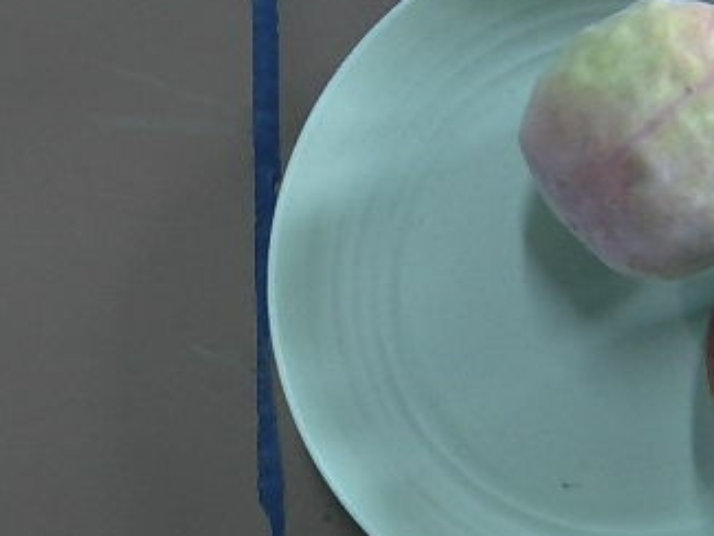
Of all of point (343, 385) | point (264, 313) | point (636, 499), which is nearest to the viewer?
point (636, 499)

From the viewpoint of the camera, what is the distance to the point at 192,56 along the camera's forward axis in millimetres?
388

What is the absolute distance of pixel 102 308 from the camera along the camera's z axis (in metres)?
0.390

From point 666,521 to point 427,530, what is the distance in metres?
0.078

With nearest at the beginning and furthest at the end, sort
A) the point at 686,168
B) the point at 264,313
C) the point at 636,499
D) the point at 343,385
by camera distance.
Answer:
the point at 686,168 → the point at 636,499 → the point at 343,385 → the point at 264,313

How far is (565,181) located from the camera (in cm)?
28.2

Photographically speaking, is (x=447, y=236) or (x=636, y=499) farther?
(x=447, y=236)

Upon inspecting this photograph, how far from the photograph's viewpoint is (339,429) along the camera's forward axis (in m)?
0.341

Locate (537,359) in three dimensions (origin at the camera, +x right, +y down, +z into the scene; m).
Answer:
(0.061, 0.031, 0.338)

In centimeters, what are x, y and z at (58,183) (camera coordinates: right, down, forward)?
(-11.5, -3.2, 39.9)

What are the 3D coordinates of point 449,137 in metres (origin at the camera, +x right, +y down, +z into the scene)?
(0.032, -0.045, 0.352)

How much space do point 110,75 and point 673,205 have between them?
22.7cm

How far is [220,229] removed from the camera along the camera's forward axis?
0.379 metres

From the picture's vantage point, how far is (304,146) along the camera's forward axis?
0.341 metres

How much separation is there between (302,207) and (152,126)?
0.081 meters

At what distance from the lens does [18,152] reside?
1.328 feet

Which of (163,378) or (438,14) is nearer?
(438,14)

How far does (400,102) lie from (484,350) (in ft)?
0.294

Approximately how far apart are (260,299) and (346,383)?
0.162 feet

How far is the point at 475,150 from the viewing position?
350 millimetres

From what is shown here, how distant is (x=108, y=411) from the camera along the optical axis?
38.5 centimetres

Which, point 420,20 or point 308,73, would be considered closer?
point 420,20

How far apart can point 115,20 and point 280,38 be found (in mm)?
67
